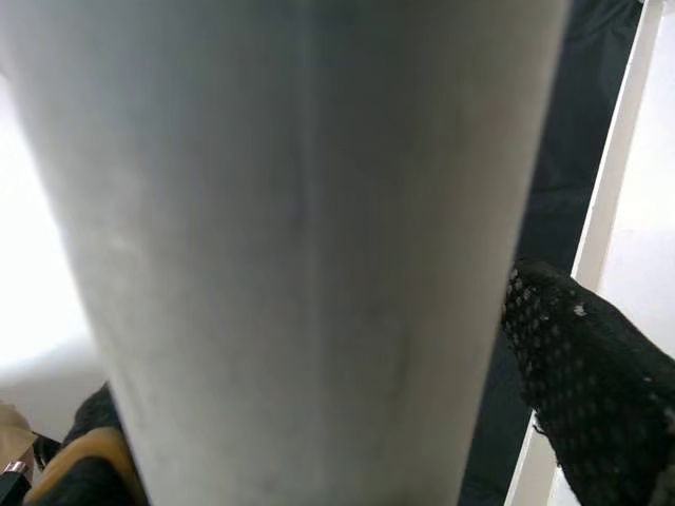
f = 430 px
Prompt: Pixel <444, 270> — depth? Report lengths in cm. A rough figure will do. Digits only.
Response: 7

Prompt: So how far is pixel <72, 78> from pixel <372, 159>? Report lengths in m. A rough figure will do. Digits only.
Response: 0.03

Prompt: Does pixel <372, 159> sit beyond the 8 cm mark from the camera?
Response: nope

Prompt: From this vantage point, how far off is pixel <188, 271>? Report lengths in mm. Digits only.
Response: 46

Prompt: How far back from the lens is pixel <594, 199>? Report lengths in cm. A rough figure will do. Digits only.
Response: 28

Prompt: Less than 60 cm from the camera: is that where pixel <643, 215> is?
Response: yep

